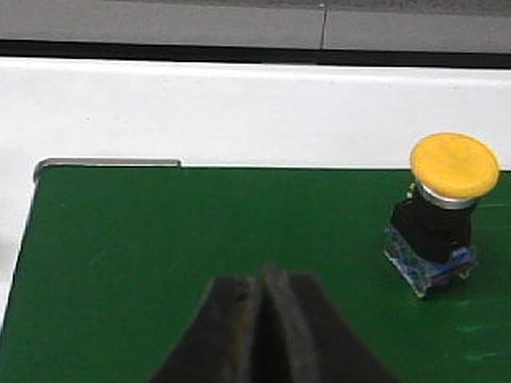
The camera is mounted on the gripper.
> Is the width of the yellow button @ (452, 165) above 2 centimetres?
1. Yes
2. No
1
> Find the depth of the yellow button @ (452, 165).
1. 34.2 centimetres
2. 21.6 centimetres
1
